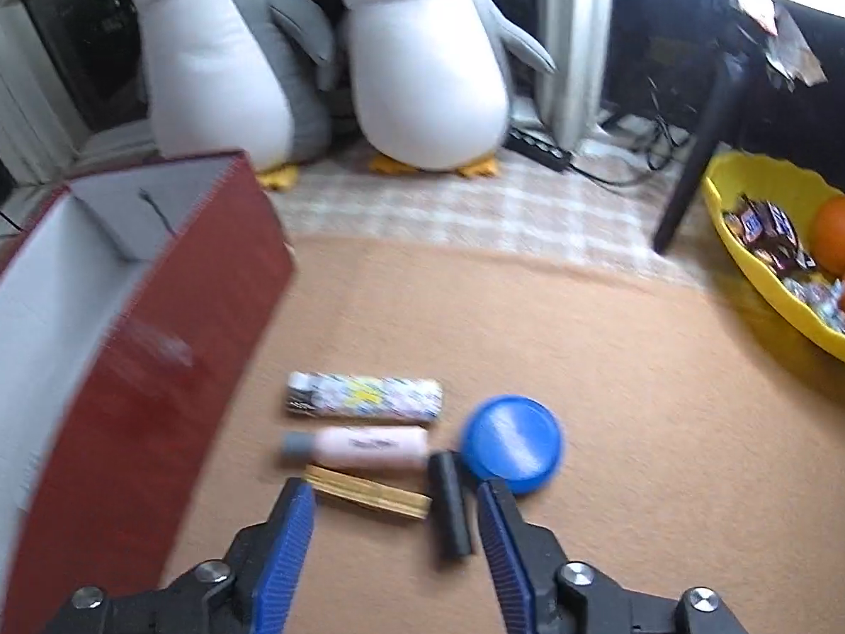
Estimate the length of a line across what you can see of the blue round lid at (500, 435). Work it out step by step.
Physical size ≈ 4.9 cm
Edges: (467, 420), (558, 463)
Size in the image = √((558 - 467)² + (463 - 420)²) = 101 px
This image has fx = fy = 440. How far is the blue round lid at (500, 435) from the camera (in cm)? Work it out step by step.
Depth = focal length × physical size / size in the image = 440 × 4.9 / 101 = 21.3 cm
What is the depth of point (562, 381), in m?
0.225
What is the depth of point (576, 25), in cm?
22.5
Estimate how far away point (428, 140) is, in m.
0.285
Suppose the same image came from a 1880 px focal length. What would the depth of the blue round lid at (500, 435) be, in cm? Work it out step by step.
Depth = focal length × physical size / size in the image = 1880 × 4.9 / 101 = 91.2 cm
